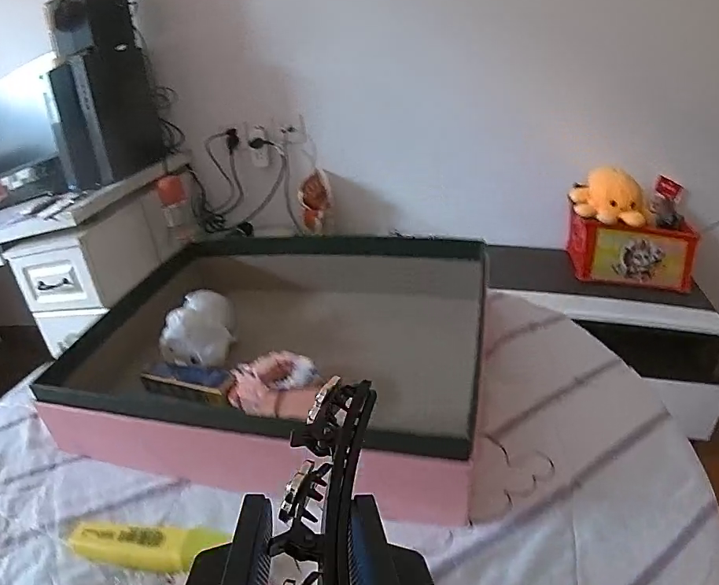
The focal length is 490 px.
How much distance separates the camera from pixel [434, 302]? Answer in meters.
0.410 meters
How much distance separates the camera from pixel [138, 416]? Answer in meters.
0.238 meters
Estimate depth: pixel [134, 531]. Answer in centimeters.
20.6 centimeters
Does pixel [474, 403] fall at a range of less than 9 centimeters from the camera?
no
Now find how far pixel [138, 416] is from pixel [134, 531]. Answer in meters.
0.064 meters
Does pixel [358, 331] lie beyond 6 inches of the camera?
yes
